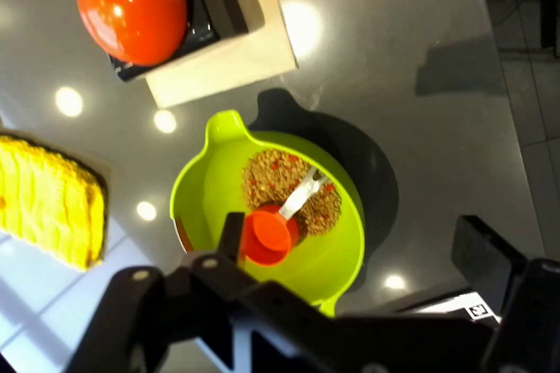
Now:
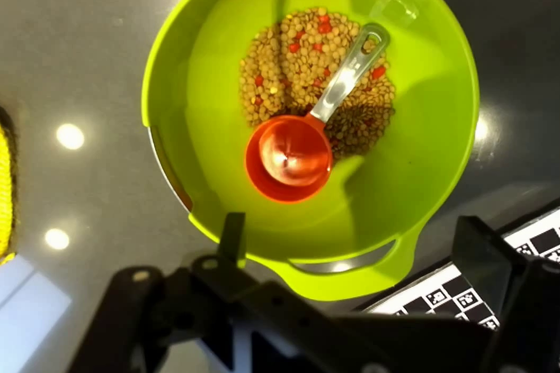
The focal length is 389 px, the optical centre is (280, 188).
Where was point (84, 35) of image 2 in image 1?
[151, 140]
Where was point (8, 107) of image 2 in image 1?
[106, 176]
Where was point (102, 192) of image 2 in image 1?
[157, 232]
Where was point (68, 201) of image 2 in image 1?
[136, 234]
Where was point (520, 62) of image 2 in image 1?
[435, 187]
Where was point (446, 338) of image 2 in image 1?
on the gripper
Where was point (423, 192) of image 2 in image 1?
[341, 276]
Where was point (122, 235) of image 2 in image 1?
[168, 260]
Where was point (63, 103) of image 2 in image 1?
[137, 177]
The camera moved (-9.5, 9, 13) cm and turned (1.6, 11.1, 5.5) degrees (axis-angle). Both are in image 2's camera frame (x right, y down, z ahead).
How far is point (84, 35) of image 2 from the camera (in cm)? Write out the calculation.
Match in image 1: (151, 140)
Lens distortion: small
With the camera's turn undone = (151, 140) rotated by (-1.6, -11.1, -5.5) degrees = (57, 165)
Disparity in y = 165 − 35 = 130 px
Pixels from centre = 165 − 188 = -23 px
Depth = (focal length × move down − pixels from centre × move ahead) / disparity = (389 × 9 − (-23) × 13) / 130 = (3501 − (-299)) / 130 = 3800 / 130 = 29.2 cm
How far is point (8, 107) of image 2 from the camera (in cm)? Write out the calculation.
Match in image 1: (106, 176)
Lens distortion: small
With the camera's turn undone = (106, 176) rotated by (-1.6, -11.1, -5.5) degrees = (6, 209)
Disparity in y = 209 − 107 = 102 px
Pixels from centre = 209 − 188 = 21 px
Depth = (focal length × move down − pixels from centre × move ahead) / disparity = (389 × 9 − 21 × 13) / 102 = (3501 − 273) / 102 = 3228 / 102 = 31.6 cm
